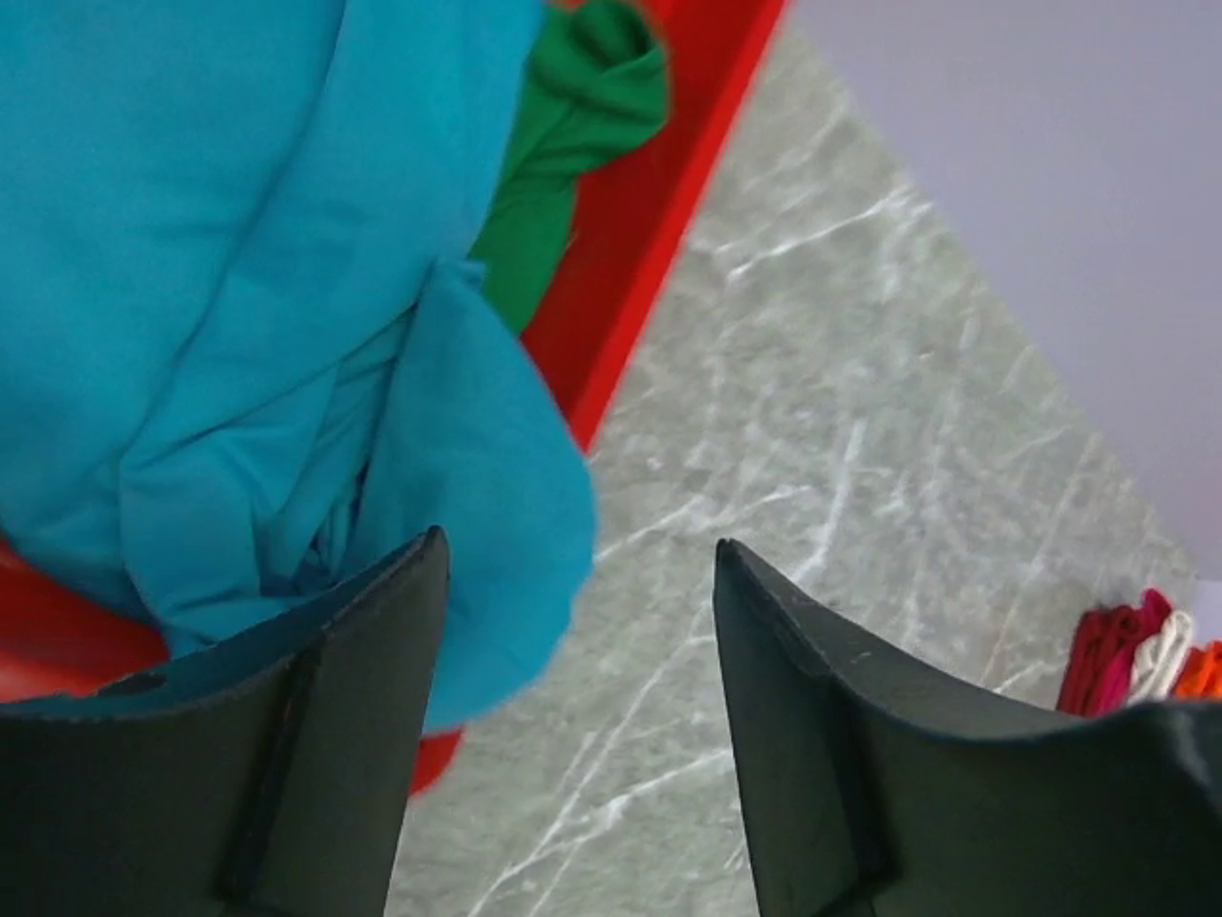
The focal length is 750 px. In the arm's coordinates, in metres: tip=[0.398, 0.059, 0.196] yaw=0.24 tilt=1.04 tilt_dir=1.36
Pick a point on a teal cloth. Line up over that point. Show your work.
Teal cloth: at (264, 381)
Going straight down, the gripper lands at: (371, 515)
Gap right in the picture ~ -0.032 m
Gap up in the picture ~ 0.045 m
Picture right, in the arm's axes = (cos(yaw), sin(yaw)) = (cos(0.24), sin(0.24)) = (0.971, 0.238)
Picture up, in the arm's axes = (-sin(yaw), cos(yaw)) = (-0.238, 0.971)
Move = gap right * picture right + gap up * picture up = -0.032 * (0.971, 0.238) + 0.045 * (-0.238, 0.971) = (-0.042, 0.036) m
Goal = tip + move = (0.398, 0.059) + (-0.042, 0.036) = (0.356, 0.095) m
Length of the move = sqrt((-0.042)**2 + 0.036**2) = 0.055 m
Lined up already (within 0.02 m)? 0.055 >= 0.02, so no
